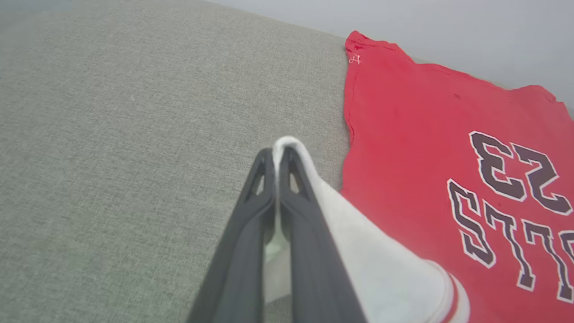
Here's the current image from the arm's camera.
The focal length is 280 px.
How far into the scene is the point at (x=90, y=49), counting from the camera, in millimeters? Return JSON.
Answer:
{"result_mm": 275}
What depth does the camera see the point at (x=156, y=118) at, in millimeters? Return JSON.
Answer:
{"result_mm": 229}
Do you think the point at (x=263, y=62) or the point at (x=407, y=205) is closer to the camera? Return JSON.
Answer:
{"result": "point at (x=407, y=205)"}
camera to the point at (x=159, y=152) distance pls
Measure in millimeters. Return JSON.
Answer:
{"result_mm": 209}
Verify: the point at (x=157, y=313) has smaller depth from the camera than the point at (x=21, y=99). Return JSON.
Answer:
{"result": true}
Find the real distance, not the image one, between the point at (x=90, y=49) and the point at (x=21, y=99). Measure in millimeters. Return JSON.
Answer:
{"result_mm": 85}
